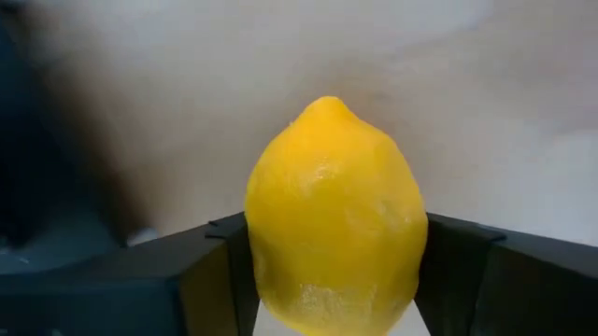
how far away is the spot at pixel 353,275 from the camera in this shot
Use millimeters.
76 millimeters
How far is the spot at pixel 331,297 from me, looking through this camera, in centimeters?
7.8 centimeters
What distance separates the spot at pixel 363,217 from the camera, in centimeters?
7.4 centimeters
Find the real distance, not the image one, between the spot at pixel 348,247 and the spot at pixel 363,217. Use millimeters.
9 millimeters
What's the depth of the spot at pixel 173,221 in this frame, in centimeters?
12.4 centimeters
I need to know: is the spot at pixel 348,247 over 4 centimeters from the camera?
yes
